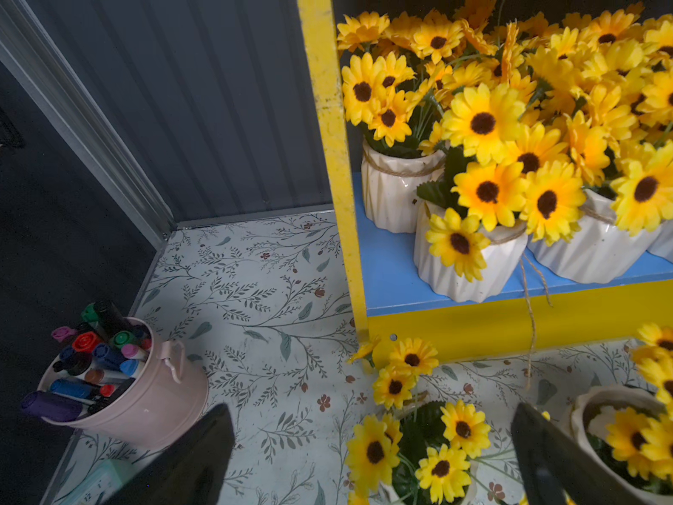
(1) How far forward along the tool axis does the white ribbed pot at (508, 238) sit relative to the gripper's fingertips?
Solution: 12.3 cm
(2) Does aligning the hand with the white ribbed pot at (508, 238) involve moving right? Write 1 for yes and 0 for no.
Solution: 1
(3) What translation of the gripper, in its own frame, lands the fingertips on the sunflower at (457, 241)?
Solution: Right by 4.3 cm; up by 2.9 cm; forward by 6.7 cm
